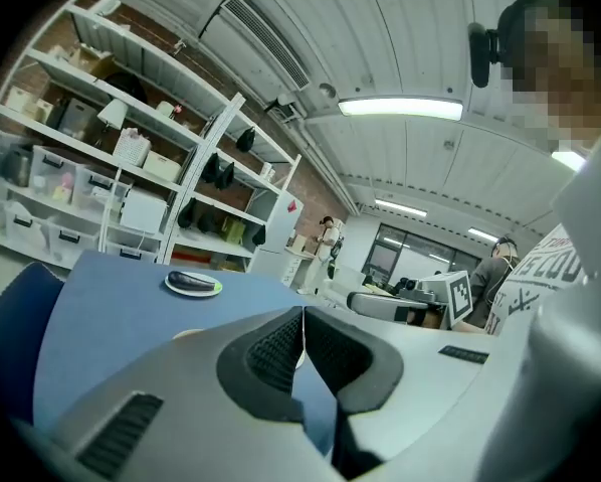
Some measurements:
Pick the nearer of the spot at pixel [434, 188] and the spot at pixel [244, 170].
=> the spot at pixel [244, 170]
Where along the depth axis is the eggplant plate, counting from the camera? A rough figure will do. If something is missing from the image, reply NOT_FOUND.
=> around 0.4 m
